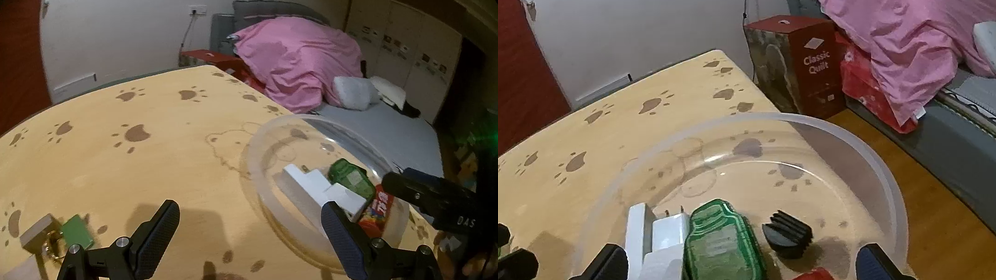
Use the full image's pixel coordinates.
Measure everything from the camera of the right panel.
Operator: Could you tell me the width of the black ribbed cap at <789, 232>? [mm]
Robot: 30 mm
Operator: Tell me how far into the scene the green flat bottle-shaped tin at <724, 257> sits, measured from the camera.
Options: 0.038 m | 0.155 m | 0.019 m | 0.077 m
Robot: 0.155 m
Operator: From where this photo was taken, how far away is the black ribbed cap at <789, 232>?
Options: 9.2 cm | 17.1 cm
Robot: 17.1 cm
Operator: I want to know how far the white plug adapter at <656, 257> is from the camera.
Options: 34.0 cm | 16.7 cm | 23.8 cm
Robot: 16.7 cm
